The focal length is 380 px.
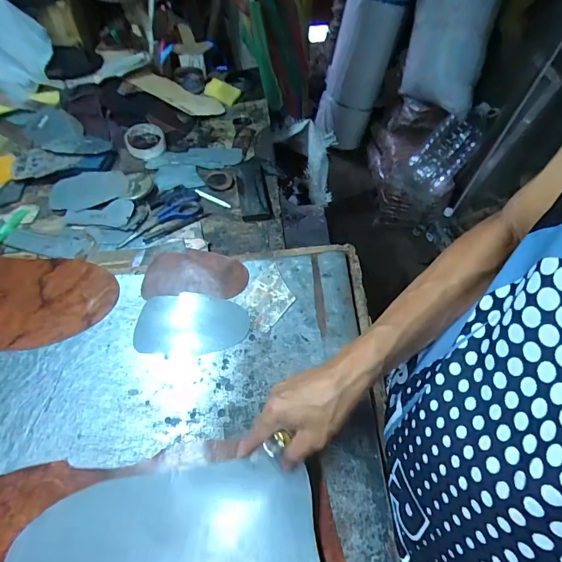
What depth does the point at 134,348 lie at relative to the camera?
53.1cm

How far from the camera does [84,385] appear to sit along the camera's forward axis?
0.505 m

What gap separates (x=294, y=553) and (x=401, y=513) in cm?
12.0

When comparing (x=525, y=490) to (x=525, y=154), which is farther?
(x=525, y=154)

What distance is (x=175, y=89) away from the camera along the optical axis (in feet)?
3.089

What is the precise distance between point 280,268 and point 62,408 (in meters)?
0.350

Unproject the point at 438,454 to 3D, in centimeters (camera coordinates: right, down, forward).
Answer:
(11.8, 13.0, 28.3)

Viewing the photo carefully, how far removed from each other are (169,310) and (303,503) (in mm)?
310

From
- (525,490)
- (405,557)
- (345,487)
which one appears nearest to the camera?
(525,490)

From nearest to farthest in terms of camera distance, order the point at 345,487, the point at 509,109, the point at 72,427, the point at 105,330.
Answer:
1. the point at 345,487
2. the point at 72,427
3. the point at 105,330
4. the point at 509,109

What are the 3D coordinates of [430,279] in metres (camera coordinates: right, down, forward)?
(0.151, -0.001, 0.381)

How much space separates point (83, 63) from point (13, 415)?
952mm

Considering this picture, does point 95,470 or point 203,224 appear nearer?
point 95,470

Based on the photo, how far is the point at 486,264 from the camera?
36.2 cm

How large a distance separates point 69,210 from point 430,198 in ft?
4.811

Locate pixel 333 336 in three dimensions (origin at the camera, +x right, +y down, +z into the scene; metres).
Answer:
(0.071, 0.075, 0.512)

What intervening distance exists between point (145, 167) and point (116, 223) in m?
0.201

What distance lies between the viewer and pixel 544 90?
1.333m

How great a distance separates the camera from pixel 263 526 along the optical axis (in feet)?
1.282

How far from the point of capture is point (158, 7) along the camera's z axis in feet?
3.066

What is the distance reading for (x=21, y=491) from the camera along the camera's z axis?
0.428 m

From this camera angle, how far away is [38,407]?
0.493 m

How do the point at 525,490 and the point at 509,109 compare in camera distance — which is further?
the point at 509,109
